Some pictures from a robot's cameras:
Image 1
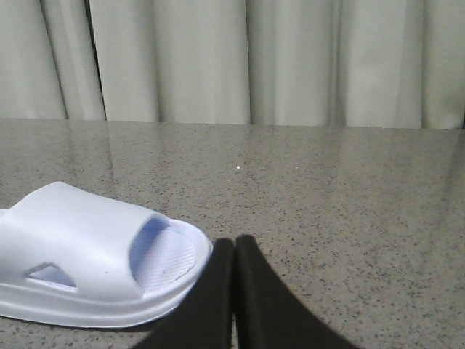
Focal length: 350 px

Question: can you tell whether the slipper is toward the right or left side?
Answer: left

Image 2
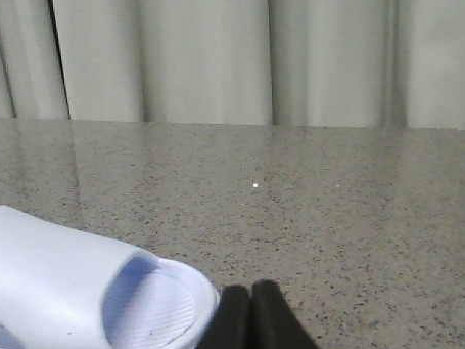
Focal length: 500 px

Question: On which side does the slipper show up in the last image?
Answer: left

